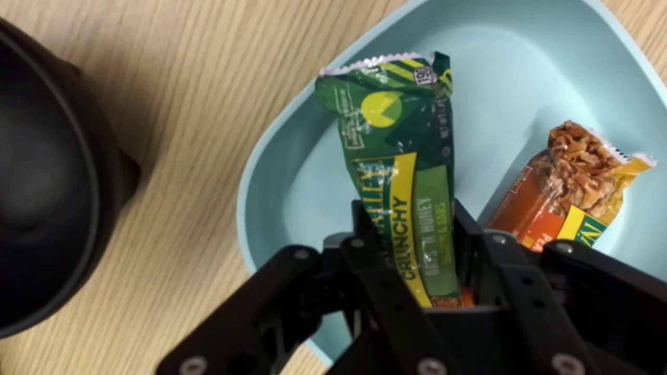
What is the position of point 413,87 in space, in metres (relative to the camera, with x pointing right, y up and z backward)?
(0.024, 0.032, -0.120)

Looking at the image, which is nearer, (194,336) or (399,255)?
(194,336)

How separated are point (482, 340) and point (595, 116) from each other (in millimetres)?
151

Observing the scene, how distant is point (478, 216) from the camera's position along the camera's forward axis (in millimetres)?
197

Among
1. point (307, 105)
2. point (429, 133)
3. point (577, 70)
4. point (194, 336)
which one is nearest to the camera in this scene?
point (194, 336)

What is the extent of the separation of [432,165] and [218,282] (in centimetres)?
13.3

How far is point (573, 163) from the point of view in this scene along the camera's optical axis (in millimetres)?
160

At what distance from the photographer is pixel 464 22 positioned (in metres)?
0.173

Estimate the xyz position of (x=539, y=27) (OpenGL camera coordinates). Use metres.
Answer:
(0.092, 0.073, -0.173)

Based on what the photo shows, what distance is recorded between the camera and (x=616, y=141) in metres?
0.186

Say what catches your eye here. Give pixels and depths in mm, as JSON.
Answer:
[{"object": "black bowl", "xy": [42, 167], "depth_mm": 177}, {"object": "orange granola bar", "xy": [552, 192], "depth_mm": 163}, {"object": "green granola bar", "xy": [396, 130], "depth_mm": 121}]

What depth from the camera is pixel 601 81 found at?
177mm

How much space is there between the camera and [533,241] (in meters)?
0.165

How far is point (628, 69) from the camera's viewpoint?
0.168m

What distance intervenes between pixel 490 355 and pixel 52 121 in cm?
19.6

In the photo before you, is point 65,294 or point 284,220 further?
point 284,220

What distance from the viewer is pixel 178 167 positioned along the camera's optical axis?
0.186 metres

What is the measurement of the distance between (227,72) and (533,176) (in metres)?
0.147
